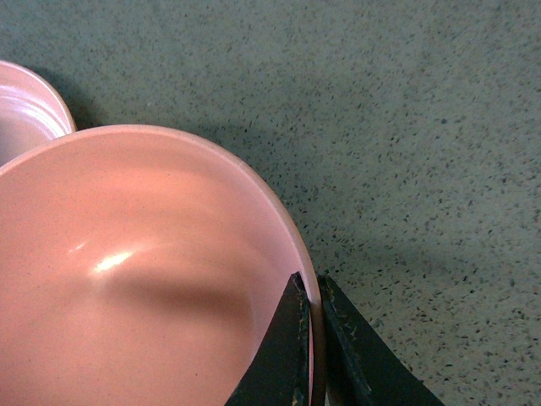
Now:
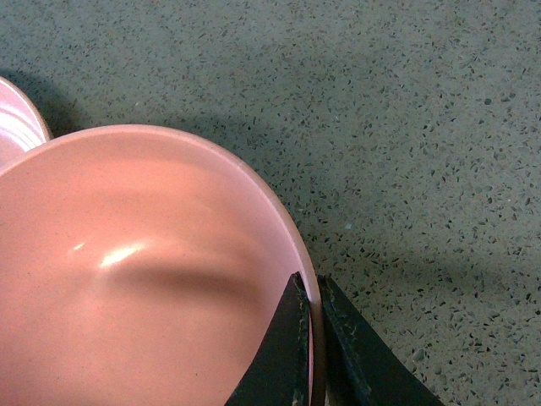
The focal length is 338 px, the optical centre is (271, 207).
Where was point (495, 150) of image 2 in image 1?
[447, 160]
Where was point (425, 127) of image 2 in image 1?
[392, 138]
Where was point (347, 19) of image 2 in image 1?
[334, 46]
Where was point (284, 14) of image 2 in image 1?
[281, 37]
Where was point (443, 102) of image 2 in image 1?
[408, 119]
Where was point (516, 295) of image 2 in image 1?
[456, 277]
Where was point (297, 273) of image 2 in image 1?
on the gripper
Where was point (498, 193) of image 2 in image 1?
[447, 195]
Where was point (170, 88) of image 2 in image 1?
[179, 92]
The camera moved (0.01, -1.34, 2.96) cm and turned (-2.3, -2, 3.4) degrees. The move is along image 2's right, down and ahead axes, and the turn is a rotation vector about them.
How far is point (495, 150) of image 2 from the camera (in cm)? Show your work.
Same point in image 1: (447, 160)
Lens distortion: small
Without the rotation = (447, 160) rotated by (2.3, 2, -3.4) degrees = (460, 134)
Parallax in x = 460 − 495 = -35 px
Pixels from centre = 460 − 271 = 189 px
Depth = (focal length × move right − pixels from centre × move ahead) ÷ parallax = (338 × 0.01 − 189 × 2.96) ÷ (-35) = (3.38 − 559.44) ÷ (-35) = -556.06 ÷ (-35) = 15.9 cm
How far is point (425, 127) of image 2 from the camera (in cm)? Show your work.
Same point in image 1: (392, 138)
Lens distortion: small
Without the rotation = (392, 138) rotated by (2.3, 2, -3.4) degrees = (402, 115)
Parallax in x = 402 − 425 = -23 px
Pixels from centre = 402 − 271 = 131 px
Depth = (focal length × move right − pixels from centre × move ahead) ÷ parallax = (338 × 0.01 − 131 × 2.96) ÷ (-23) = (3.38 − 387.76) ÷ (-23) = -384.38 ÷ (-23) = 16.7 cm
